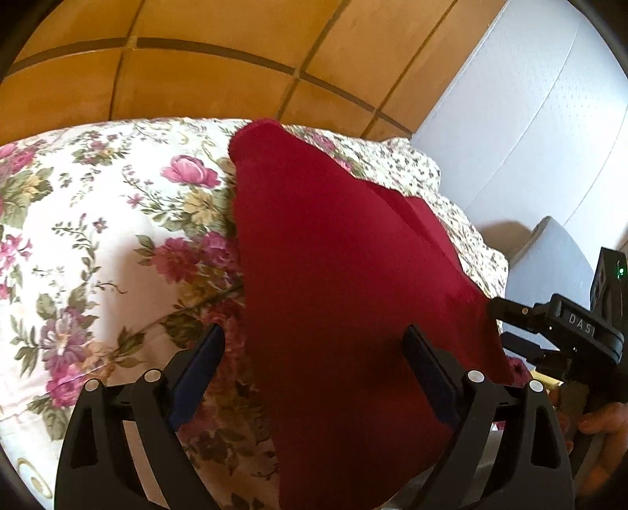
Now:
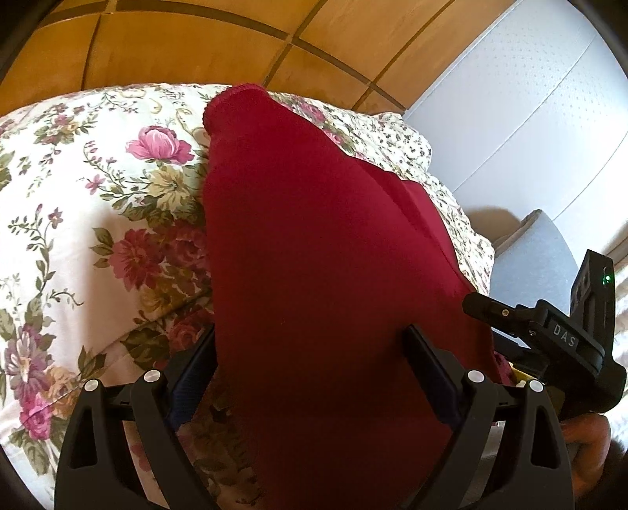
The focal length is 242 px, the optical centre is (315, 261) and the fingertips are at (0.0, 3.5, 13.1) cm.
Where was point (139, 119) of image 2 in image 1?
[169, 148]
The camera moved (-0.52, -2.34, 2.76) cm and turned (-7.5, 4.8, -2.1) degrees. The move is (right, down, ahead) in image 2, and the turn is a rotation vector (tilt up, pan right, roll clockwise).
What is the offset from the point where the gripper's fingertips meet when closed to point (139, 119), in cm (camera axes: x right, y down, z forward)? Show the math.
Match in image 1: (169, 148)
Lens distortion: too large to triangulate
Depth by eye ≈ 17.1 cm
Right of the camera ≈ -18.7 cm
Down from the camera ≈ -15.2 cm
From the fingertips = (right, down, depth) − fingertips = (-18.7, -15.2, 17.1) − (0.0, 3.5, 13.1) = (-18.7, -18.7, 4.0) cm
Would closing now pinch that exact spot? no
